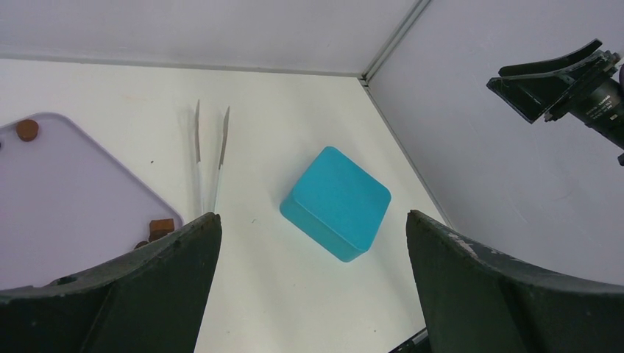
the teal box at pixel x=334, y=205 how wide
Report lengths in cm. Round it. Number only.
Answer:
18
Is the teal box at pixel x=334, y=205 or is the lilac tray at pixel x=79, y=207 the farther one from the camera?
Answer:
teal box
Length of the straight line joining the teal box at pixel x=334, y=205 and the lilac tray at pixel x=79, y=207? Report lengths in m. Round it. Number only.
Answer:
0.41
